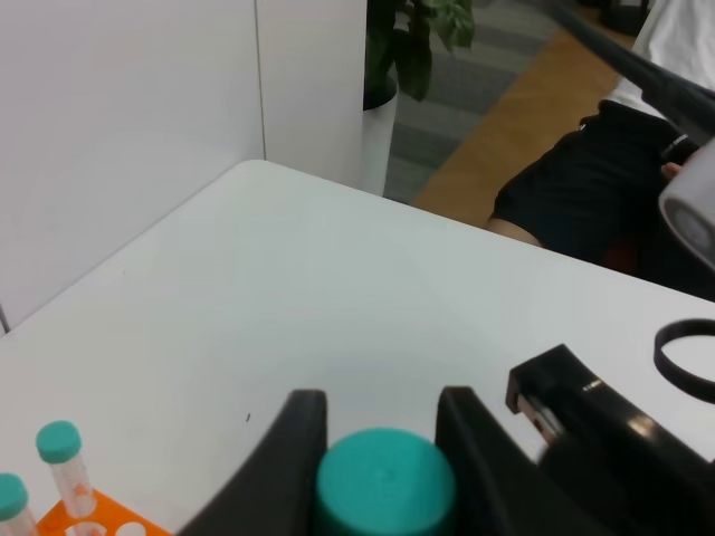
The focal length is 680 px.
the spot at (x=613, y=355) camera distance - 0.53 meters
lens-to-potted plant at (x=408, y=44) distance - 1.27 meters
the spot at (x=371, y=46) vs the spot at (x=327, y=204) closest - The spot at (x=327, y=204)
sensor-to-spot at (x=78, y=112) distance - 0.50 meters
the spot at (x=212, y=411) or the spot at (x=177, y=60) farther away - The spot at (x=177, y=60)
depth reading for the spot at (x=563, y=322) - 0.56 meters
range the potted plant at (x=408, y=44) to the spot at (x=371, y=46) - 0.07 meters
distance between the spot at (x=177, y=60) and the spot at (x=563, y=322) - 0.39 meters
